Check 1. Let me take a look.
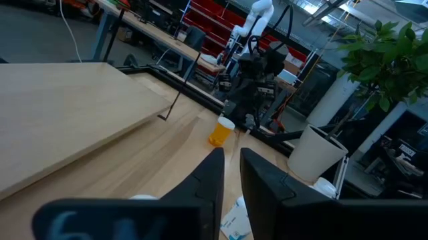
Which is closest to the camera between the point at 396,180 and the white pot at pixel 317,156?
From the camera's viewpoint, the closer of the point at 396,180 and the white pot at pixel 317,156 is the white pot at pixel 317,156.

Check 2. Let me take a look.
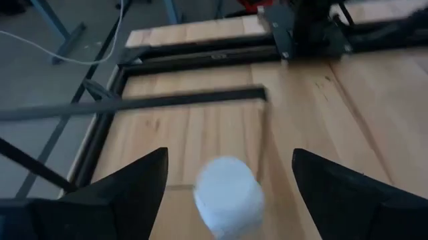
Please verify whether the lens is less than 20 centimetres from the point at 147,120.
No.

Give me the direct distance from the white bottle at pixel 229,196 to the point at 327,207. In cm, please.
The 3D distance between the white bottle at pixel 229,196 and the point at 327,207 comes to 6.8 centimetres.

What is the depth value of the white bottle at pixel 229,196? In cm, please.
Judging by eye, the white bottle at pixel 229,196 is 13.8 centimetres from the camera.

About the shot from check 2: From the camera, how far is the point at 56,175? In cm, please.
The point at 56,175 sits 21.6 centimetres from the camera.

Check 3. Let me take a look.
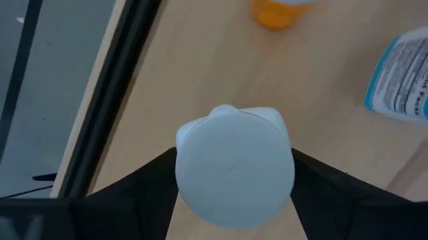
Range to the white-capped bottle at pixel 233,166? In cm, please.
From the viewpoint of this photo, the white-capped bottle at pixel 233,166 is 7.2 centimetres away.

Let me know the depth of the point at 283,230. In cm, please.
The point at 283,230 appears at a camera distance of 16.7 centimetres.

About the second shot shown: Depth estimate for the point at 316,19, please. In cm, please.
The camera is separated from the point at 316,19 by 36.3 centimetres.

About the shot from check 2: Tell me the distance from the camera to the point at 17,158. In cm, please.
The estimated depth of the point at 17,158 from the camera is 17.7 centimetres.

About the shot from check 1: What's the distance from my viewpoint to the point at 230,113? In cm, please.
Judging by eye, the point at 230,113 is 75.8 centimetres from the camera.

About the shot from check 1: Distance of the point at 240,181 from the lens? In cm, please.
The depth of the point at 240,181 is 46.0 centimetres.

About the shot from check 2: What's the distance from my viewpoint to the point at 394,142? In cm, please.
The camera is separated from the point at 394,142 by 28.6 centimetres.

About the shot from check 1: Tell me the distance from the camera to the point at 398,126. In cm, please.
Relative to the camera, the point at 398,126 sits at a depth of 472.4 centimetres.

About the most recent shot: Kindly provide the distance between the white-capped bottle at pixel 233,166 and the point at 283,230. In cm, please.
The distance from the white-capped bottle at pixel 233,166 to the point at 283,230 is 12.7 centimetres.

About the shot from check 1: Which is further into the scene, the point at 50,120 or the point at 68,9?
Depth comparison of the point at 50,120 and the point at 68,9: the farther is the point at 68,9.

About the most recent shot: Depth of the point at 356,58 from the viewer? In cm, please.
In camera coordinates, the point at 356,58 has a depth of 13.7 centimetres.

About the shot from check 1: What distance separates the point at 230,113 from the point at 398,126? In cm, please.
Between the point at 230,113 and the point at 398,126, the distance is 562.2 centimetres.

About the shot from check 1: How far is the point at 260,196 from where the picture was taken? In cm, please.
From where the picture was taken, the point at 260,196 is about 7.7 centimetres away.

